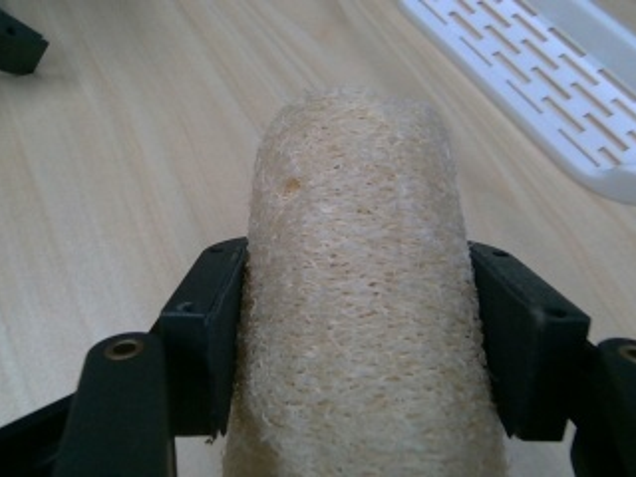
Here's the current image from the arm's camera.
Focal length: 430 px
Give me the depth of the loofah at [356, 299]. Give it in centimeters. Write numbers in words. seven centimetres
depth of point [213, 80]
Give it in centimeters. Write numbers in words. eighteen centimetres
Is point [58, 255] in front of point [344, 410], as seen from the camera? no
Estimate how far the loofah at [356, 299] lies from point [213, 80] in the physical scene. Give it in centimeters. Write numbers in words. fifteen centimetres
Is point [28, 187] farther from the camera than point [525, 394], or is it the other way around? point [28, 187]
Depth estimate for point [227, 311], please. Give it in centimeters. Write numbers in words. eight centimetres
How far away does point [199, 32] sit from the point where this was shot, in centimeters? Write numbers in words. twenty centimetres
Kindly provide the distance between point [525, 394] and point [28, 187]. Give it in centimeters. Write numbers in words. seventeen centimetres
